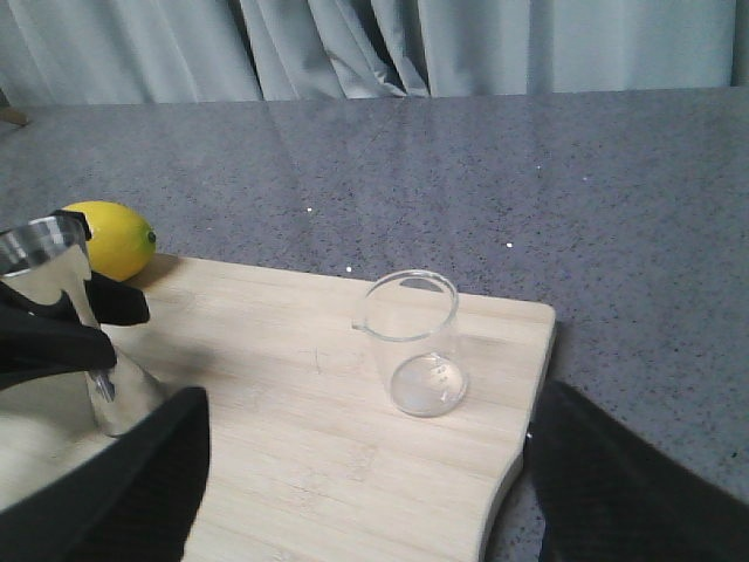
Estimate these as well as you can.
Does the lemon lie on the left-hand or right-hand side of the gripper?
left
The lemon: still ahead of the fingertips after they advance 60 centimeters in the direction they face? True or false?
false
